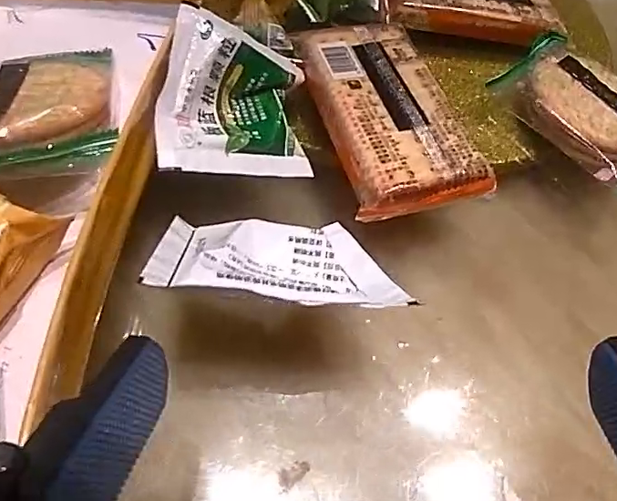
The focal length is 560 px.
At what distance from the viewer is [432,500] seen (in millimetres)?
194

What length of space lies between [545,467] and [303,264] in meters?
0.129

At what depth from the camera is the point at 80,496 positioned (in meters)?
0.082

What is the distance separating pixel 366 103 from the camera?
231 millimetres

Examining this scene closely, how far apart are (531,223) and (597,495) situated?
0.455 feet

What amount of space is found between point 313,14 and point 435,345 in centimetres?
17.8

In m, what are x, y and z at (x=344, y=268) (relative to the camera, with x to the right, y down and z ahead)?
(0.012, 0.006, 0.191)

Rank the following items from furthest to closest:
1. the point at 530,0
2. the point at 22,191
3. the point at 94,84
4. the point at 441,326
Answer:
the point at 530,0 > the point at 441,326 > the point at 94,84 > the point at 22,191

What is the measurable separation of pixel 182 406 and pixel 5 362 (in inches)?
2.71

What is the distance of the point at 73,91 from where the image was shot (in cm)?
20.1

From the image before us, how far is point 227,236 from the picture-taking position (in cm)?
18.3

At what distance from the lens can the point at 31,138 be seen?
7.06 inches

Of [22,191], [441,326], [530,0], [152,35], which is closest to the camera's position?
[22,191]

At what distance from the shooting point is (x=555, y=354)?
0.753ft

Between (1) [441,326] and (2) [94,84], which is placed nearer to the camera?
(2) [94,84]

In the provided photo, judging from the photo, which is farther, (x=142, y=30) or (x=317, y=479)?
(x=142, y=30)

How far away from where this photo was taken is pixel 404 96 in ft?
0.771

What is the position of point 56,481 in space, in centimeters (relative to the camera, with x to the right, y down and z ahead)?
(-4.0, 3.6, 7.6)

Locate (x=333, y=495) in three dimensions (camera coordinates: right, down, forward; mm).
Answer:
(7, 91, 193)

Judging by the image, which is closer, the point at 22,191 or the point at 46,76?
the point at 22,191

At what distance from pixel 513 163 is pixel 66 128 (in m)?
0.207

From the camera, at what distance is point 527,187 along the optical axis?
0.280m

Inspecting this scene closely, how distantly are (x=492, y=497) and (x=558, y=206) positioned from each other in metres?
0.158
